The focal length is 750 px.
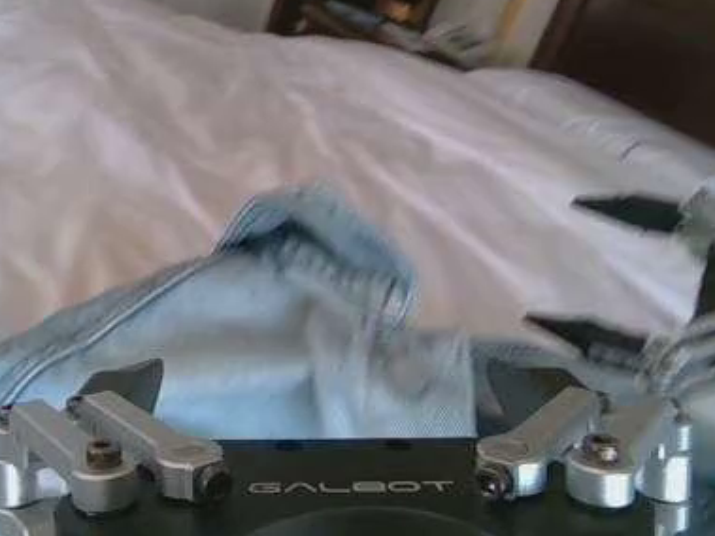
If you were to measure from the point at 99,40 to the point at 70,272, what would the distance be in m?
0.662

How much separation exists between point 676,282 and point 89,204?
0.733 m

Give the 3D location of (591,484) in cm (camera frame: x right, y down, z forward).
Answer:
(4.1, 3.7, 13.8)

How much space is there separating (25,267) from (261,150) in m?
0.447

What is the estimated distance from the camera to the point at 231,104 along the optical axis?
1.063 m

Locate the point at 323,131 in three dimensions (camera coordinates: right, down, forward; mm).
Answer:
(-53, -211, 1134)

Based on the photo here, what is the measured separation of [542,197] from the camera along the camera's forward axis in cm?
112.7

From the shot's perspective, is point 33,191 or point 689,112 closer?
point 33,191

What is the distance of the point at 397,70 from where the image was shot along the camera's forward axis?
1511 mm

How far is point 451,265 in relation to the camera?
2.721 ft

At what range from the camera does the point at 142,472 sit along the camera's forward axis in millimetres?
143

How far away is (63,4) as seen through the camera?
118.1cm

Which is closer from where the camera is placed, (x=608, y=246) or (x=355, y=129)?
(x=608, y=246)

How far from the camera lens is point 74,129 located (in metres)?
0.739

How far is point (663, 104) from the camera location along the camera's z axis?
6.969ft

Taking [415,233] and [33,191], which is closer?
[33,191]

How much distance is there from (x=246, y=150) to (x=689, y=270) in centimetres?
58.9
